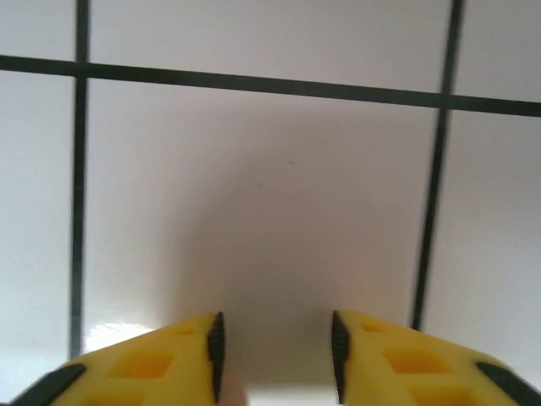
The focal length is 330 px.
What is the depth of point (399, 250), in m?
0.096
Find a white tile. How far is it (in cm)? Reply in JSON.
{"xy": [373, 42], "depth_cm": 9.0}
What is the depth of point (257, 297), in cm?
9.7
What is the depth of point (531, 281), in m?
0.098
